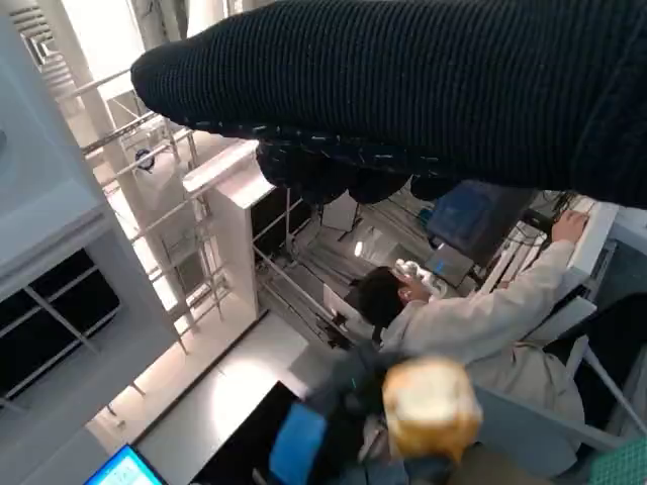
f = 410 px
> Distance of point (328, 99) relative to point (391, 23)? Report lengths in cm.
1.6 cm
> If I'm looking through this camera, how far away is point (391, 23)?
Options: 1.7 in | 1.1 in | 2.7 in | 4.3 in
2.7 in
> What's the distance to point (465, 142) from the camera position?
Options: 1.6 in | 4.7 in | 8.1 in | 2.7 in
2.7 in
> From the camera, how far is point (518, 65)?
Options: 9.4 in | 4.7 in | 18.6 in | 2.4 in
2.4 in
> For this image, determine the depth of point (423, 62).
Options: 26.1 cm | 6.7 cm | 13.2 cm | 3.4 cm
6.7 cm
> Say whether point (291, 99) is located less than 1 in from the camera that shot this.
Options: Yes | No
No
